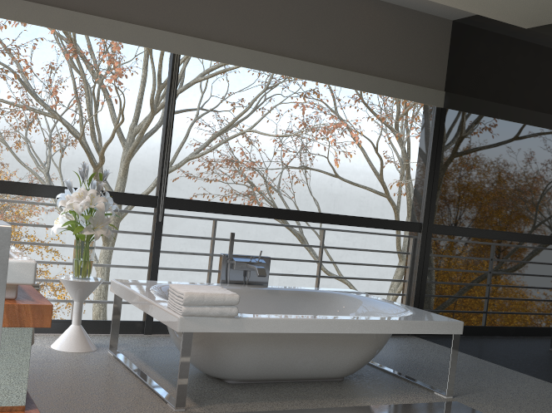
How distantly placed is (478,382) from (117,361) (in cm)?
254

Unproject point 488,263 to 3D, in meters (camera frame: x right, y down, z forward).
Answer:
(1.80, 0.48, 6.21)

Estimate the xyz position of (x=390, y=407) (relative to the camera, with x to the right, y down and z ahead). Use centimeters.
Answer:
(68, 120, 435)

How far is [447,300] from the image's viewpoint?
6.61 m

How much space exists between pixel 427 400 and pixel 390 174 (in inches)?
177

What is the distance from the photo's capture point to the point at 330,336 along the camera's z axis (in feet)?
14.8

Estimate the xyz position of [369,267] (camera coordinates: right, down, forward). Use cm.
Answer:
(109, 71, 857)

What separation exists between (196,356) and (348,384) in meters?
1.07

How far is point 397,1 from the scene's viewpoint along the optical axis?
6.50m

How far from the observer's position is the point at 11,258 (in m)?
2.62

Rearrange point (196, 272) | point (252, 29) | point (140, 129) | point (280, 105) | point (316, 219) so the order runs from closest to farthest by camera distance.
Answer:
point (252, 29)
point (316, 219)
point (196, 272)
point (280, 105)
point (140, 129)

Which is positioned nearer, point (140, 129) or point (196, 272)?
point (196, 272)

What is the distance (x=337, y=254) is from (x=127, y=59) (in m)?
3.08

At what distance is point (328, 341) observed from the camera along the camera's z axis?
454 cm

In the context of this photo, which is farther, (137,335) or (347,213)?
(347,213)

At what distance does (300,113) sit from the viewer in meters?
8.06

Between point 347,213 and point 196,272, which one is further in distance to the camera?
point 347,213

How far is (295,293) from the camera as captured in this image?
215 inches

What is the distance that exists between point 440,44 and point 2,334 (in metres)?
5.31

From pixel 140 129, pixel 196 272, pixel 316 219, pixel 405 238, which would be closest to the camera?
pixel 316 219

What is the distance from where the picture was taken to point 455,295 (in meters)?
6.52

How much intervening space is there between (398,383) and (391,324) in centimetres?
73

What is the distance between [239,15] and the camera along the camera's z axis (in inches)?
233
